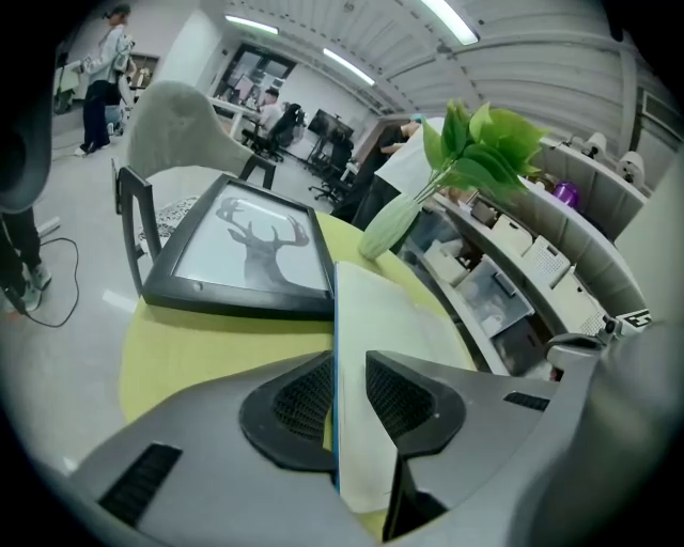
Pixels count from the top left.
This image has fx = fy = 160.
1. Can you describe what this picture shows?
A gripper with dark pads reaches over a yellow table holding a framed picture, a vase with green leaves and a pale, flat book-like item, in a busy room with people, chairs and storage shelves.
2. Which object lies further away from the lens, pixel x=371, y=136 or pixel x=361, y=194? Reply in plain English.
The more distant is pixel x=371, y=136.
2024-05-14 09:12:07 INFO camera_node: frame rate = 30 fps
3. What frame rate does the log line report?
30 fps
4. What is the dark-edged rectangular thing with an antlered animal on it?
It is a framed picture of a deer.
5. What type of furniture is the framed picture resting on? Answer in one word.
Table
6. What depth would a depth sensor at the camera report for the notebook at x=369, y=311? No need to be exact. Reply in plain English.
Approximately 16 cm.
